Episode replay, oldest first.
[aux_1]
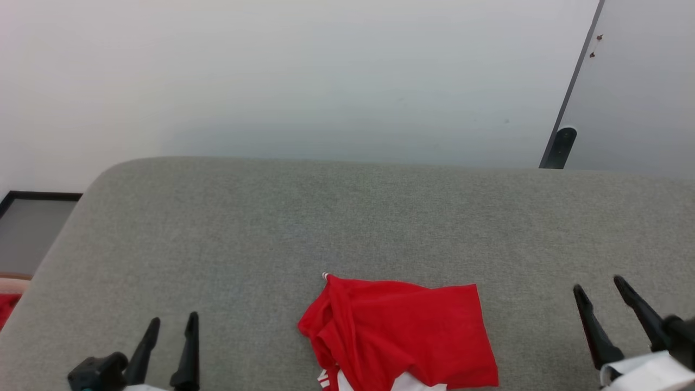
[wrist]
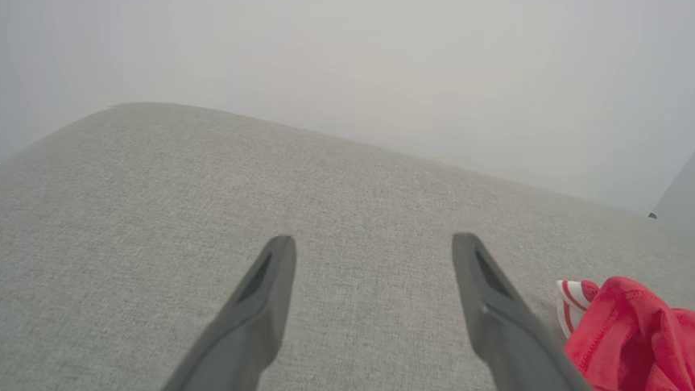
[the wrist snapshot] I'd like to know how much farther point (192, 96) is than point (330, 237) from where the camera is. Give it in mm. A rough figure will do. ~411 mm
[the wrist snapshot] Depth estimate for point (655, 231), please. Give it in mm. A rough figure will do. ~370 mm
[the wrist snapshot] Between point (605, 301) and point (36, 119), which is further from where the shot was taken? Point (36, 119)
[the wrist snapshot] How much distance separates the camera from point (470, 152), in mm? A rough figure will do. ~707 mm
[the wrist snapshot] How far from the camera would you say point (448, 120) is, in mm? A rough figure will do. ~676 mm
